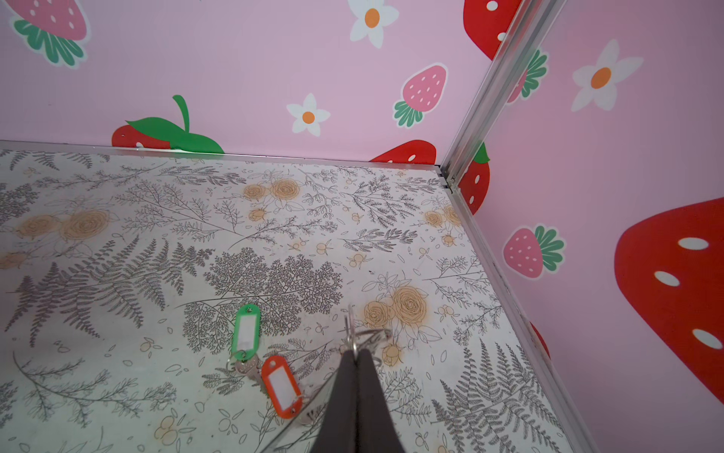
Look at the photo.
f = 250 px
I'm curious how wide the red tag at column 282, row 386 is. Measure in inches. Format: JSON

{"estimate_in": 0.9}

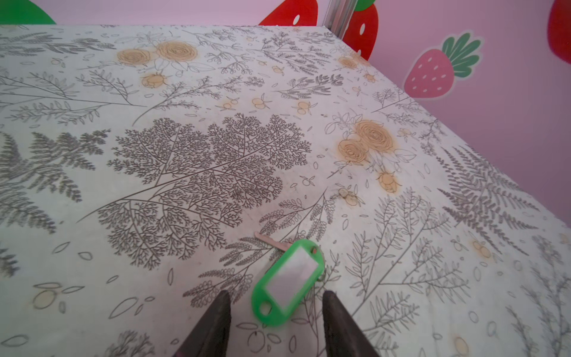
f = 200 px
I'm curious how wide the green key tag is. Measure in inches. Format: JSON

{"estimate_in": 0.9}

